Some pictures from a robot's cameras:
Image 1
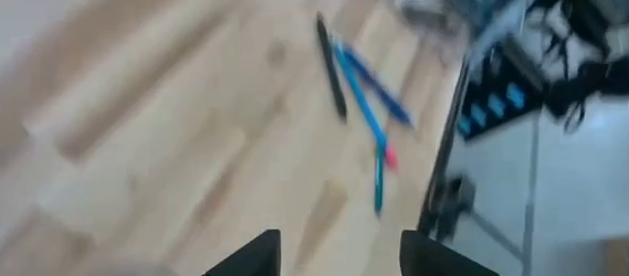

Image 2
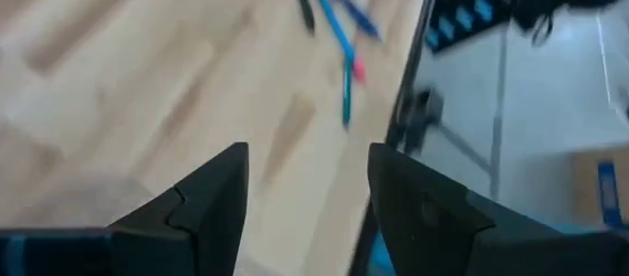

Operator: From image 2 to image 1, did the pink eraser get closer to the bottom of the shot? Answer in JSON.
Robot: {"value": "yes"}
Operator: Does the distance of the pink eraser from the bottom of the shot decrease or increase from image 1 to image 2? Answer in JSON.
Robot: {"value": "increase"}
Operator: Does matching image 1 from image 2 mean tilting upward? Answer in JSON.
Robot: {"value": "yes"}
